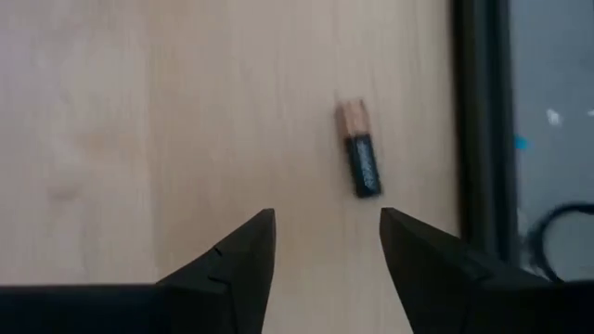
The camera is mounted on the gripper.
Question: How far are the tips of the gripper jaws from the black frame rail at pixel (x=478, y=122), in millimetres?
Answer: 98 mm

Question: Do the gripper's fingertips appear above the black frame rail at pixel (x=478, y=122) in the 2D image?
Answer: no

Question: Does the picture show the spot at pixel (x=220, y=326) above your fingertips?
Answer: no

